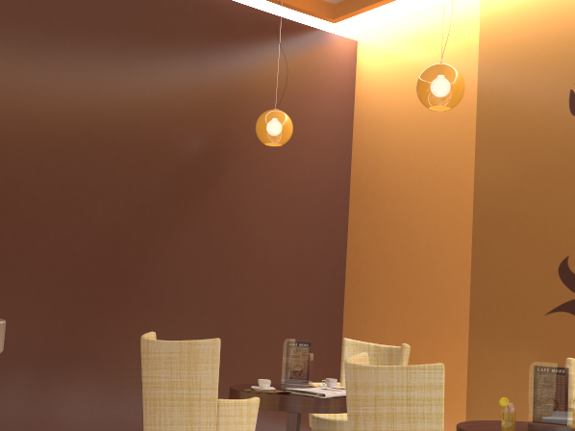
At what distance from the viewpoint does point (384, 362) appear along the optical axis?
649cm

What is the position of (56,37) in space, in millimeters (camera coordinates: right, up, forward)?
(-1653, 1275, 6098)

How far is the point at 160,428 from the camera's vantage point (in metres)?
4.84

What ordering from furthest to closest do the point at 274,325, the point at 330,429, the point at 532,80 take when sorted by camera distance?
the point at 274,325 → the point at 532,80 → the point at 330,429

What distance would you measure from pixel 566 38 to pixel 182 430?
387cm

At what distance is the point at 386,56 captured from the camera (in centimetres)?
778

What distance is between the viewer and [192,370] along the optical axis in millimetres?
4768

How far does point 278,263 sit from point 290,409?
2.37 m

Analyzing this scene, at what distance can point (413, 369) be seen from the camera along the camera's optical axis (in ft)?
11.1

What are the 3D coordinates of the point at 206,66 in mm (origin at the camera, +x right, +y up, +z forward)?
(-672, 1229, 7057)

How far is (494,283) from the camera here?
21.2 ft

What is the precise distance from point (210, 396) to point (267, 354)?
8.37 feet

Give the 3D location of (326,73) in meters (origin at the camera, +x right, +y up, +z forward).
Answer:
(0.36, 1.31, 7.88)

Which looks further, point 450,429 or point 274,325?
point 274,325

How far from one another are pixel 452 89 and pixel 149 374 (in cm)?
248

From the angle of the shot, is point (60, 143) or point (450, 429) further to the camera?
point (450, 429)

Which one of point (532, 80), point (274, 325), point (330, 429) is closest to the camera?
point (330, 429)

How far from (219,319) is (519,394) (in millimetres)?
2434

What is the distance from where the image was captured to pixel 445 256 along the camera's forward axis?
22.6 feet

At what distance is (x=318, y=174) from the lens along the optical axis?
7.76 m

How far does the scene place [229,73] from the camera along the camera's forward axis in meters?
7.21

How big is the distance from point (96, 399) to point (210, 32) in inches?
122

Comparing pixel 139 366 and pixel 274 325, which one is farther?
pixel 274 325
